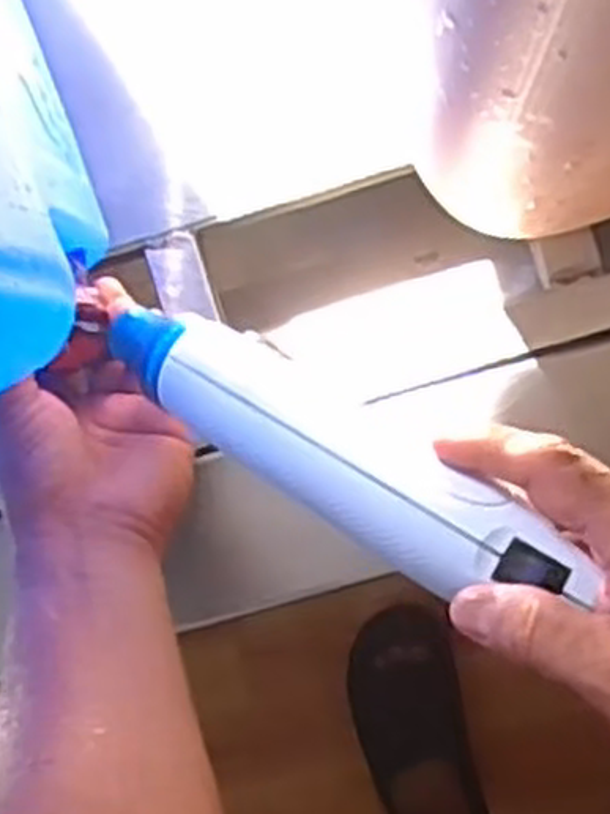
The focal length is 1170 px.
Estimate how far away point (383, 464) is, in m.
0.409
